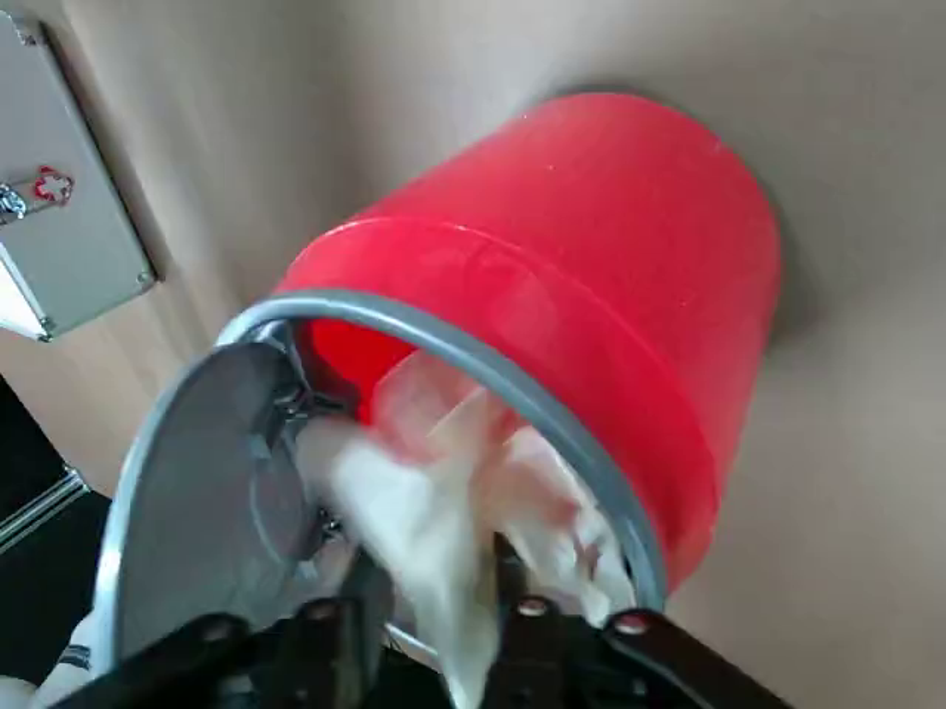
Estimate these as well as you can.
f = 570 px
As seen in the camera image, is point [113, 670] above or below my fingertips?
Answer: below
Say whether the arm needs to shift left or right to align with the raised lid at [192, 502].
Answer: left
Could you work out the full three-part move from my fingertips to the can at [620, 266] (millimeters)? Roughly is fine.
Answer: 50 right, 79 up, 16 forward
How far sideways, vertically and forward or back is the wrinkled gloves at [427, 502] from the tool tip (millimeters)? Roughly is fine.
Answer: 4 left, 17 up, 3 back
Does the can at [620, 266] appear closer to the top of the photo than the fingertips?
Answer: yes
